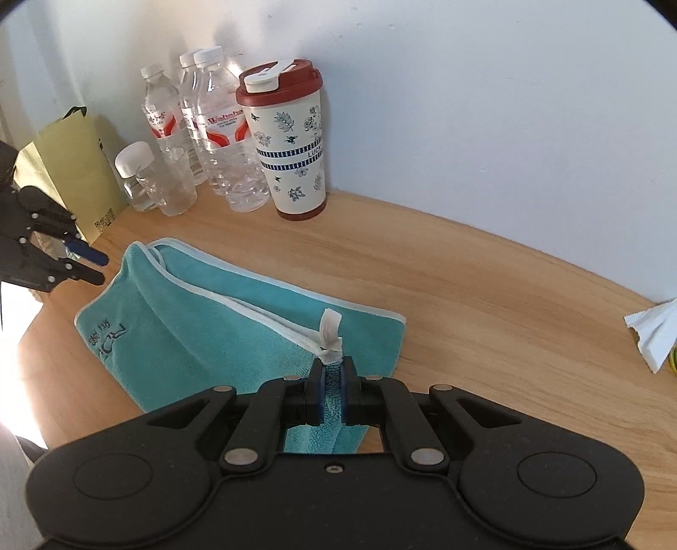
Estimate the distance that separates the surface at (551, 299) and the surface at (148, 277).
Approximately 452 millimetres.
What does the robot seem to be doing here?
It seems to be gripping a piece of cloth, perhaps to fold it.
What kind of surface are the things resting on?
A light wood-grain tabletop
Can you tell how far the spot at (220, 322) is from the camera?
Approximately 279 millimetres.
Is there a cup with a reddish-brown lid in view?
Yes, there is
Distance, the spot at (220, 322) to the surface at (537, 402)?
Approximately 295 millimetres.
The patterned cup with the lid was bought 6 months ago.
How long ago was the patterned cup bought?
6 months ago
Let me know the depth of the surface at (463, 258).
Approximately 318 millimetres.
